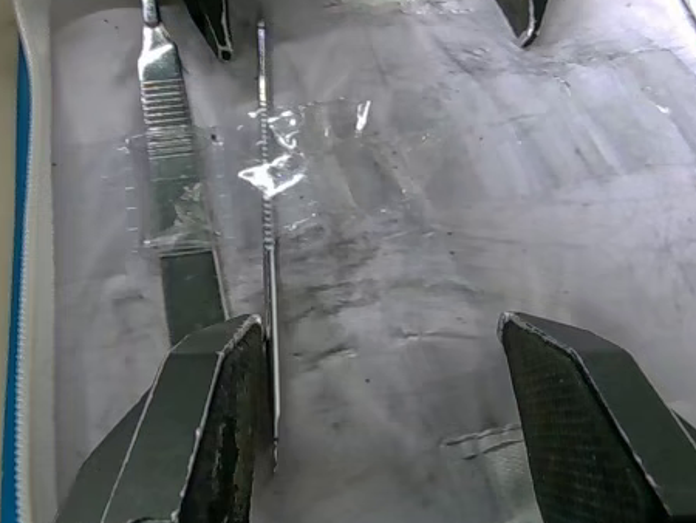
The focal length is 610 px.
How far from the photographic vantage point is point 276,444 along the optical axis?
0.315ft

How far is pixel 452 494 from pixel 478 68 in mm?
97

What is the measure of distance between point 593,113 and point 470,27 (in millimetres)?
38

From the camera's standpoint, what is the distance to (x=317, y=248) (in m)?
0.12

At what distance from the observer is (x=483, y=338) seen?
10.9 cm

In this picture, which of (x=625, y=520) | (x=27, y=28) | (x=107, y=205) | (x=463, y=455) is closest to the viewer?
(x=625, y=520)

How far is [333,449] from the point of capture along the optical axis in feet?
0.32

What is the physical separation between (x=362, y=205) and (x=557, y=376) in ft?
0.19

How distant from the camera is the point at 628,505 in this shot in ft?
0.20

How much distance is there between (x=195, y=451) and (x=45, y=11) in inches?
5.25

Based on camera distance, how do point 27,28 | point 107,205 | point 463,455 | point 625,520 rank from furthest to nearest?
point 27,28 > point 107,205 > point 463,455 > point 625,520

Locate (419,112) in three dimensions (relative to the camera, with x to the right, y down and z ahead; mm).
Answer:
(16, -33, 137)

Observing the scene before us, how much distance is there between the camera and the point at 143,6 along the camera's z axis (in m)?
0.15

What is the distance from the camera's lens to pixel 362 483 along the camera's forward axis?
0.309 feet

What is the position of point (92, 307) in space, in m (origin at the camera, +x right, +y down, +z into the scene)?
(-0.046, 0.008, 0.106)

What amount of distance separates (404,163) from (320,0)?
56 millimetres

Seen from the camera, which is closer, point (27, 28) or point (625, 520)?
point (625, 520)

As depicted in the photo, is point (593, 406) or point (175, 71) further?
point (175, 71)

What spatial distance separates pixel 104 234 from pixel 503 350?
77mm

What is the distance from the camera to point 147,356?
102 millimetres

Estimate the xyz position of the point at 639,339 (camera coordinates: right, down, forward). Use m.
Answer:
(0.053, 0.014, 0.112)

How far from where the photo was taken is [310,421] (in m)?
0.10
